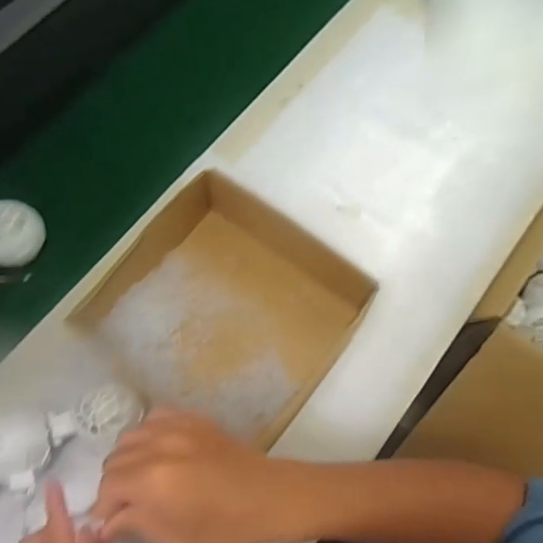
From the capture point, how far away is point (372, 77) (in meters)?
0.615

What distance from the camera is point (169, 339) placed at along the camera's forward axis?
0.460m

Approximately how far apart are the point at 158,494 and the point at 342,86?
0.512 meters

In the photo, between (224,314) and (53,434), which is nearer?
(53,434)

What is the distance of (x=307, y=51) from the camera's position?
60.9cm

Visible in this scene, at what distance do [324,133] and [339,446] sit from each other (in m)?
0.362

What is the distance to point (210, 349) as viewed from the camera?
46.1 centimetres

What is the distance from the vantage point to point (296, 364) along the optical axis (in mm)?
449

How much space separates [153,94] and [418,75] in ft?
1.260

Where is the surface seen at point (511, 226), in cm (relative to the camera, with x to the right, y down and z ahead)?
(26.5, -4.7, 54.0)

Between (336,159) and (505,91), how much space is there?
0.225m

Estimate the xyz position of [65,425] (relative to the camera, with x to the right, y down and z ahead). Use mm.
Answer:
(-182, 136, 403)

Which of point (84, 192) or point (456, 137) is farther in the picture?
point (84, 192)

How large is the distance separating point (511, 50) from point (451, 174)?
192mm

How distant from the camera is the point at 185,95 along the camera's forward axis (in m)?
0.761

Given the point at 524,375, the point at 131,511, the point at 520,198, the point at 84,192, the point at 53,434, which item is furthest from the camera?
the point at 84,192

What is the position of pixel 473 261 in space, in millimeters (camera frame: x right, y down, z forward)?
(221, -10, 533)

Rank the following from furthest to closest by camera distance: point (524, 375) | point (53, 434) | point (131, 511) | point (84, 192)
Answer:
point (84, 192), point (524, 375), point (53, 434), point (131, 511)

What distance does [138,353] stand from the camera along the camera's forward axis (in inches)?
17.63

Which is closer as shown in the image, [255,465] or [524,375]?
[255,465]

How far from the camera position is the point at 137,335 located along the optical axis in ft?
1.488

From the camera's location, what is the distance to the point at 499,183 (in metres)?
0.562

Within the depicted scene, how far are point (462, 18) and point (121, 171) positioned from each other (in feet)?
1.663
